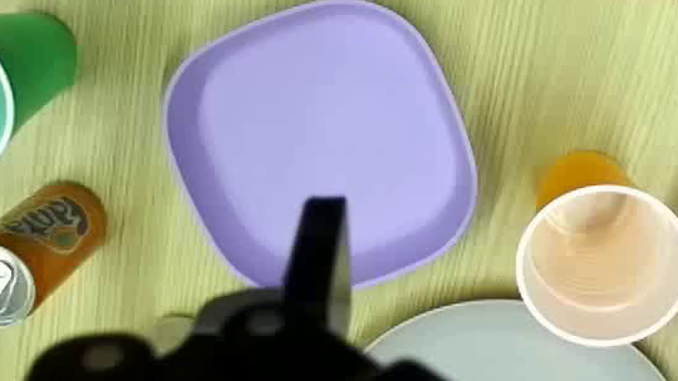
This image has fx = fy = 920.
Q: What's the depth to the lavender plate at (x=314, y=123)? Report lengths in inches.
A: 23.8 inches
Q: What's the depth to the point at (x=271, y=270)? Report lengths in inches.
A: 24.9 inches
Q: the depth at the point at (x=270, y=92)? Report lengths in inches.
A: 23.7 inches
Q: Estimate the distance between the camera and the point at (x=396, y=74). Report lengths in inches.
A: 22.9 inches
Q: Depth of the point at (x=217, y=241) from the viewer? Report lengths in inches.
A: 24.1 inches
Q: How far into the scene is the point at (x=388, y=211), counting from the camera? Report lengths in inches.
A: 24.2 inches
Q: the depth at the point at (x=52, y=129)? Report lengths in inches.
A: 25.2 inches
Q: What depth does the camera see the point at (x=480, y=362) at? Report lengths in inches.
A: 25.0 inches
